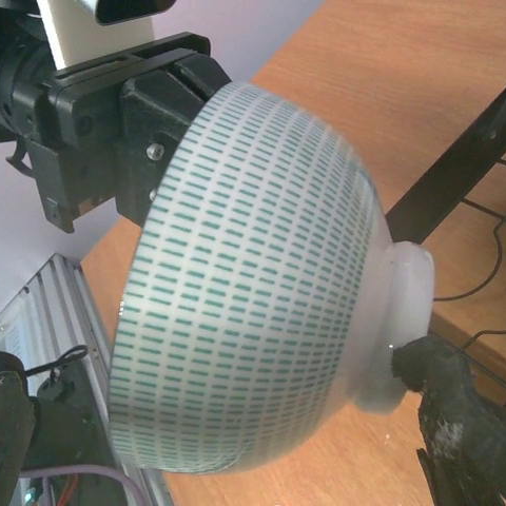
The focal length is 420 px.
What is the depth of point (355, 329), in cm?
9.3
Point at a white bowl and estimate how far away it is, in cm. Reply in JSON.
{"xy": [272, 295], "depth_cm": 8.0}
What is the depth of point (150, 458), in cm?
9.2
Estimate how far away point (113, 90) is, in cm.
15.2
